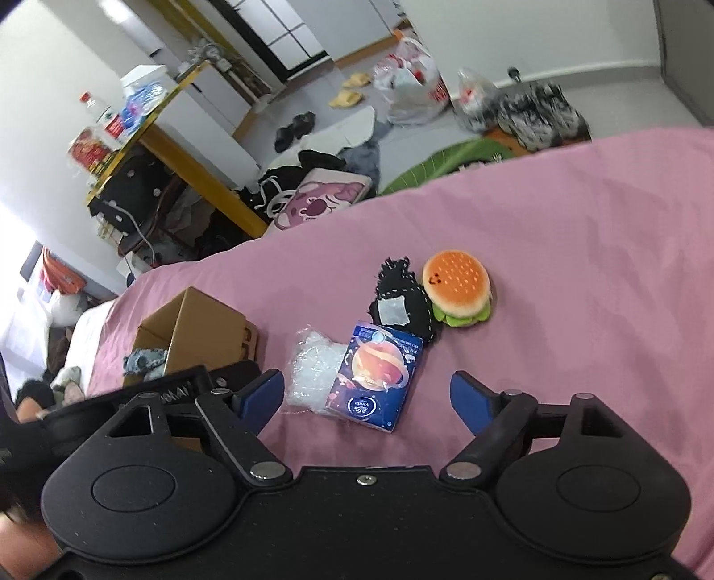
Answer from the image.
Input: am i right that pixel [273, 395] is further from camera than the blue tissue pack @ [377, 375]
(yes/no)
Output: No
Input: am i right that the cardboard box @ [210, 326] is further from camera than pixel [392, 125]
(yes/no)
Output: No
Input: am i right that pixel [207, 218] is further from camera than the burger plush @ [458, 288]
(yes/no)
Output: Yes
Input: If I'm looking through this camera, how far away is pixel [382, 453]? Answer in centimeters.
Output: 22.0 cm
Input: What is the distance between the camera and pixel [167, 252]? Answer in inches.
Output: 49.9 in
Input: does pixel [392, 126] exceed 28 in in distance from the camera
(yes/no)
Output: Yes
